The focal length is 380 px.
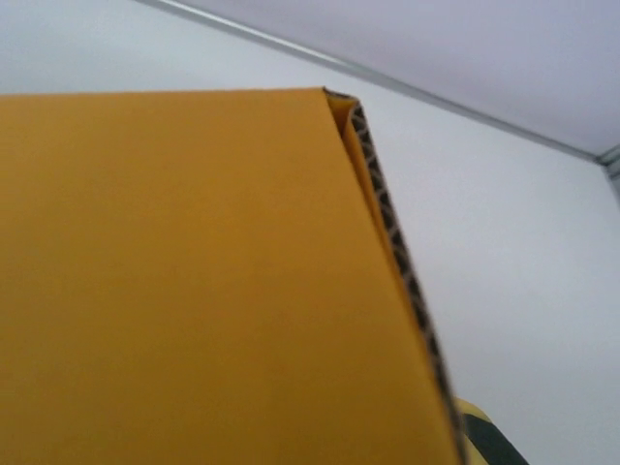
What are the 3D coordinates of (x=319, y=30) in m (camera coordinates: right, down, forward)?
(0.007, -0.211, 0.394)

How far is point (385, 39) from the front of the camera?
0.396 meters

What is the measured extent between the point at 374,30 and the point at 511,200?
24.0 centimetres

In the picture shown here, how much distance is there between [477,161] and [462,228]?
4.36 inches

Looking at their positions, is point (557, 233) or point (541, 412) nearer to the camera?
point (541, 412)

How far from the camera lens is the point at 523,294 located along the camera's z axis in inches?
14.13

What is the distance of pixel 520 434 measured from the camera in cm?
28.2

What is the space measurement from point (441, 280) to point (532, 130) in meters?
0.301

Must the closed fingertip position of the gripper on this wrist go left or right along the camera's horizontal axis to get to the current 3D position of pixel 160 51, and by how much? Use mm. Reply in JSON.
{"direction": "left", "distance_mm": 136}

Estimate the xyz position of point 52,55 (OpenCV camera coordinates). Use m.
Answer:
(-0.200, -0.136, 0.289)

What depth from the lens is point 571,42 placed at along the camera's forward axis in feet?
1.268

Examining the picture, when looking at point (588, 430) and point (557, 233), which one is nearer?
point (588, 430)

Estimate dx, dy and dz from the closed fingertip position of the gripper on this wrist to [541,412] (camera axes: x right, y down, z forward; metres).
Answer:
(0.181, 0.108, 0.205)

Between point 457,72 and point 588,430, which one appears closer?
point 588,430

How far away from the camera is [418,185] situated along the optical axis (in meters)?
0.377

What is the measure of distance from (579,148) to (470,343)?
38.3 centimetres

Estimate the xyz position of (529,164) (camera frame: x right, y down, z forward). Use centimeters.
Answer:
(27.7, -8.6, 48.0)

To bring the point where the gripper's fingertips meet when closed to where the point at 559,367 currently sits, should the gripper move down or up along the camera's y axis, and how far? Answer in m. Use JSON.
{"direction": "down", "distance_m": 0.084}

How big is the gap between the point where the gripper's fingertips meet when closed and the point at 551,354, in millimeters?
330

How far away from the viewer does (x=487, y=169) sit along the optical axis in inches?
17.22

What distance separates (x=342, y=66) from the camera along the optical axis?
1.372 ft

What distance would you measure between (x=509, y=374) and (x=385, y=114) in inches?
10.95

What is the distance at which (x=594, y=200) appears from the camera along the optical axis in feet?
1.644

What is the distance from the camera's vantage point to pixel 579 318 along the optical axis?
0.372m

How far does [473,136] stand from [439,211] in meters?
0.150
